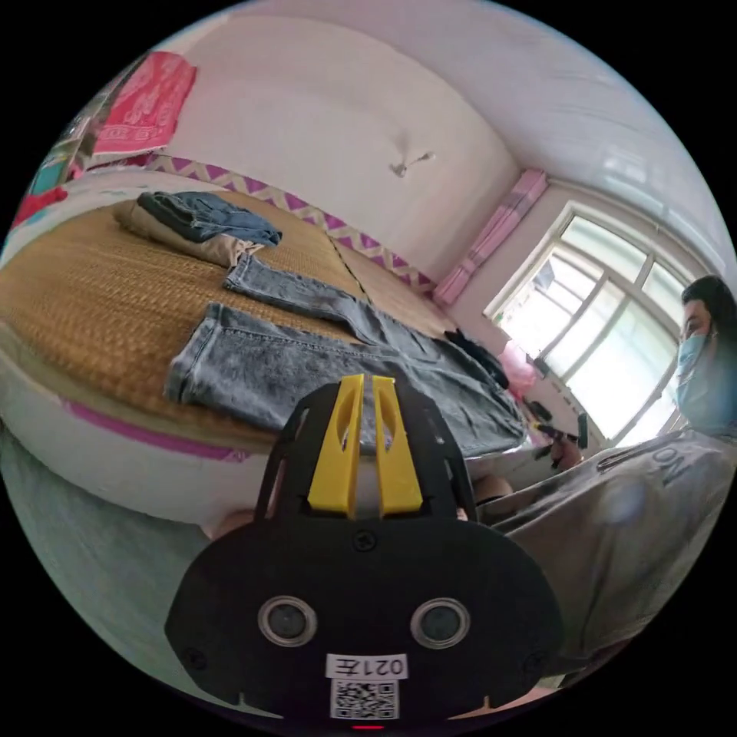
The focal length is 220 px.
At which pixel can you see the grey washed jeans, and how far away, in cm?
[345,361], 49.8 cm

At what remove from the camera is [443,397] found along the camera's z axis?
703 mm

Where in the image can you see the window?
(606, 322)

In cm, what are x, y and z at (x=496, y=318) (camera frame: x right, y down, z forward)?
(186.9, -83.4, 283.5)

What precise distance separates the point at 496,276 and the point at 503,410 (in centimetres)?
278.5

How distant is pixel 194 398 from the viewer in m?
0.208

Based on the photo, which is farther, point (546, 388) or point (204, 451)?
point (546, 388)

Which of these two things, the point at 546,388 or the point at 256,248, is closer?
the point at 256,248

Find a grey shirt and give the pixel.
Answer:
[614, 523]

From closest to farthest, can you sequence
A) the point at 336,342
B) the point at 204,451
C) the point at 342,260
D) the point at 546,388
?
the point at 204,451 < the point at 336,342 < the point at 342,260 < the point at 546,388

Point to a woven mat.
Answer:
(93, 284)

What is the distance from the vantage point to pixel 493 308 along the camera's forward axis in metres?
2.881

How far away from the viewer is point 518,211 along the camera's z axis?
7.748 feet

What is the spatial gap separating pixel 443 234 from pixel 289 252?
10.071ft

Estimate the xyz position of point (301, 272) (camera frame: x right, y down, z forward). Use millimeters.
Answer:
(-271, -396, 765)

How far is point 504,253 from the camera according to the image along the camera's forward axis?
272.1cm

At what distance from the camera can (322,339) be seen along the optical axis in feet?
1.625

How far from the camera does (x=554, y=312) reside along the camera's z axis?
7.427 ft

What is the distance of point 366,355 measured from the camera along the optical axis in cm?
58.0

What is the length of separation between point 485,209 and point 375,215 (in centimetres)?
194.4

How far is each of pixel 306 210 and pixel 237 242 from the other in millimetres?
2570
